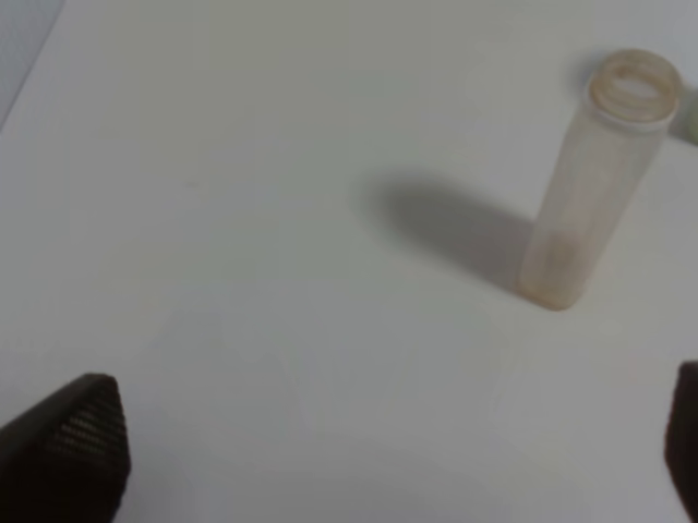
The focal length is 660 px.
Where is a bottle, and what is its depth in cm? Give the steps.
Pixel: (589, 185)
Edge pixels: (556, 161), (633, 195)
Apparent size = √((633 - 556)² + (195 - 161)²) = 84 px
True size ≈ 3.8 cm
Depth = focal length · true size / apparent size = 660 · 3.8 / 84 = 29.9 cm
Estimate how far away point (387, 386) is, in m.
0.345
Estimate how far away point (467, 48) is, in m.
0.527
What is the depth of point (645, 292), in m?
0.382
